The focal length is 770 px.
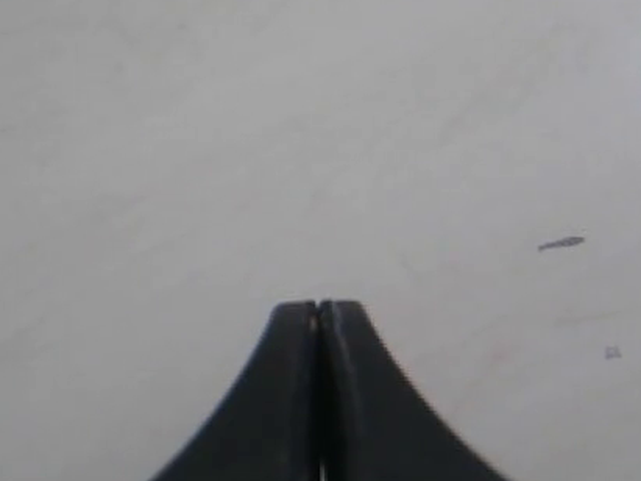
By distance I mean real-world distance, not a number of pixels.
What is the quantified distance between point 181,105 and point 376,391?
15.1 cm

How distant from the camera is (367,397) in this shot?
0.09 metres

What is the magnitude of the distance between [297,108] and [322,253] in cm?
4.4

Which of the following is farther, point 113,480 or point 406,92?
point 406,92

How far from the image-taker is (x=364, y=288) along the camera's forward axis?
21.9 cm

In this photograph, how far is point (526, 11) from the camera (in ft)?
0.79

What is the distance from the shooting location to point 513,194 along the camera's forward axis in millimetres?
229

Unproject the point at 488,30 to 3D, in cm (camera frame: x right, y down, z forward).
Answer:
(5.3, -6.6, 23.7)

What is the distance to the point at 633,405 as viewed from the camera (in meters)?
0.22

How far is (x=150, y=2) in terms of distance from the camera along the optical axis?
226 mm

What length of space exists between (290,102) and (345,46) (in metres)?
0.03

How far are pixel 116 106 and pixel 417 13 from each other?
0.10 metres

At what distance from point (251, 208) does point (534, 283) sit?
0.08m

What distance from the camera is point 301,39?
23.0 centimetres

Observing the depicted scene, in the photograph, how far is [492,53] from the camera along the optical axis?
0.24 metres

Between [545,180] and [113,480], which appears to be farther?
[545,180]

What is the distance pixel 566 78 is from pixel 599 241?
5.1cm

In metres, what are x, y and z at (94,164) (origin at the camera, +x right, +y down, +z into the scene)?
(-0.064, -0.021, 0.216)

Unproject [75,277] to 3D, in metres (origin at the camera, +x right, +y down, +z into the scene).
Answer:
(-0.067, 0.010, 0.211)

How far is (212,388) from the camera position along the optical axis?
8.28 inches
